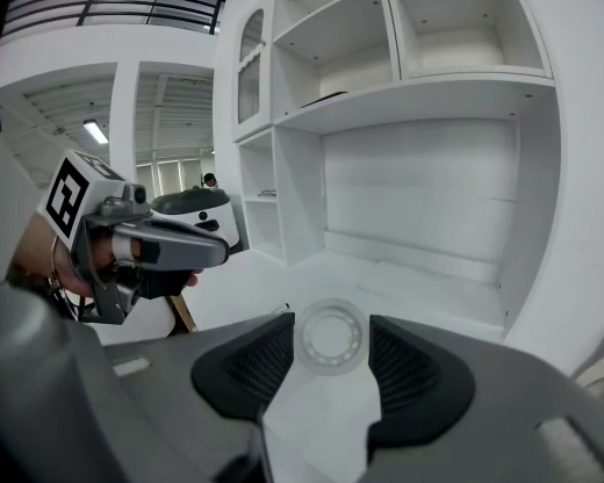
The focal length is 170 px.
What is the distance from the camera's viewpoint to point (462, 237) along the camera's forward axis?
0.40 meters

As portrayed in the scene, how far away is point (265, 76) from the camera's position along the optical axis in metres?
0.45

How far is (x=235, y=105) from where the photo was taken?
0.62 m

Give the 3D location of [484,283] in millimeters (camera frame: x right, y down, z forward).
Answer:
(549, 144, 358)

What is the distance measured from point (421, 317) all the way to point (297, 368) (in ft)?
0.99

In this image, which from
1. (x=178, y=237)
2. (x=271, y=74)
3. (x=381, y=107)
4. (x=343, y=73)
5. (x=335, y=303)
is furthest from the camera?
(x=343, y=73)

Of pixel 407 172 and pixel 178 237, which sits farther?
pixel 407 172

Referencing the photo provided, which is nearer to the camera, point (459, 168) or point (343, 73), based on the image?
point (459, 168)

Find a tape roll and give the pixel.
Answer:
[331,336]

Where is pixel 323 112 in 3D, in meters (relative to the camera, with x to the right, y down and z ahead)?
(0.047, -0.349, 0.401)

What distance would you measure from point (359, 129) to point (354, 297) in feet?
1.90

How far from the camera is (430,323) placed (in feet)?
1.06

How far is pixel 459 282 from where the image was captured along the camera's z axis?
0.40 m

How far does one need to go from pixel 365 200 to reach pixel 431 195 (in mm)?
242

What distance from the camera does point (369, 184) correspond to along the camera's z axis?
1.922 feet

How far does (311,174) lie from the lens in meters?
0.68

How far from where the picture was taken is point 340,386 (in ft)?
0.82

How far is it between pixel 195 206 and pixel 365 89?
1.06 metres
